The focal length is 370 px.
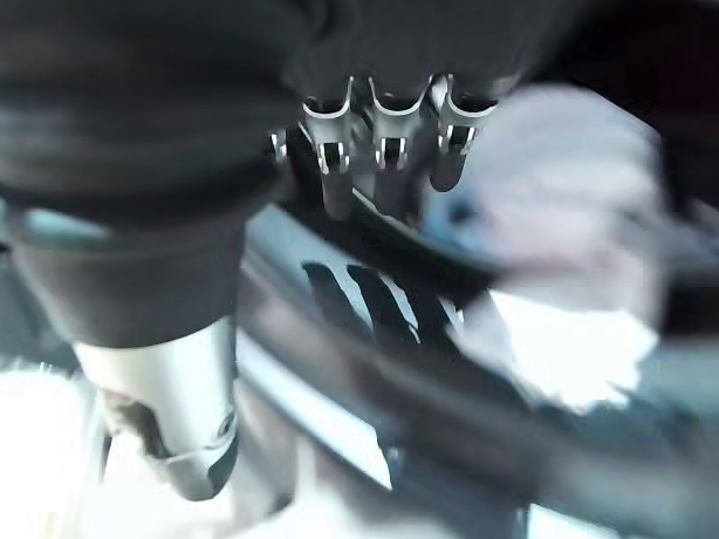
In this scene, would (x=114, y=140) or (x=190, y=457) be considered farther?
(x=190, y=457)

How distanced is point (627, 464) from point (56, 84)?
0.731 feet

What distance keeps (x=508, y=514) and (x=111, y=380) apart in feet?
0.575

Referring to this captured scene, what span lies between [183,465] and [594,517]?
0.176m

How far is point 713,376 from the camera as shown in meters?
0.160

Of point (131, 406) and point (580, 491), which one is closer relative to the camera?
point (131, 406)

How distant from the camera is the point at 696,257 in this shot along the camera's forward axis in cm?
17.2

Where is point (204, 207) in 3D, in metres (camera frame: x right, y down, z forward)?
(-0.026, -0.010, 0.061)

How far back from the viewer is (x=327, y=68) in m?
0.067

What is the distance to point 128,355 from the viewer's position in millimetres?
71

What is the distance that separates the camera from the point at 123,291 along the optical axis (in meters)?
0.062

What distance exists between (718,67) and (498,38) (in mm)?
142

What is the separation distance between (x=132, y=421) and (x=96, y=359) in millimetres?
18

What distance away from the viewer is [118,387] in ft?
0.245

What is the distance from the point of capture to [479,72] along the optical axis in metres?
0.076

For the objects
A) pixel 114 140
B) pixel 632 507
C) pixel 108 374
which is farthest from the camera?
pixel 632 507

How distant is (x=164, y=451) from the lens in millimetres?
85

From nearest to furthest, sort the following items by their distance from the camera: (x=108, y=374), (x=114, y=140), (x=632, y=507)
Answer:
(x=114, y=140)
(x=108, y=374)
(x=632, y=507)

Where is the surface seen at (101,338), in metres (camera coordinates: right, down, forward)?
(-0.049, 0.013, 0.068)

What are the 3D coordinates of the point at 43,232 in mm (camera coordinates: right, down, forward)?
(-46, -5, 52)

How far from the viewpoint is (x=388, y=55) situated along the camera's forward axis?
67 millimetres

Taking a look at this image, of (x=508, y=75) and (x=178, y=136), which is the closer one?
(x=178, y=136)

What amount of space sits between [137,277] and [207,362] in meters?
0.028
